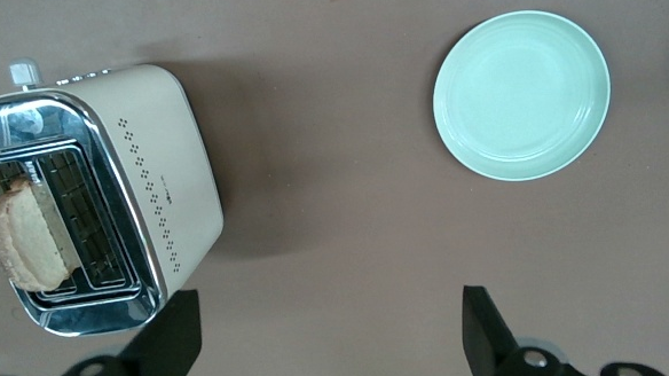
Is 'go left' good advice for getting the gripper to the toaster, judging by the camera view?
yes
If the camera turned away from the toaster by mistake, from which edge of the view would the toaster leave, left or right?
left
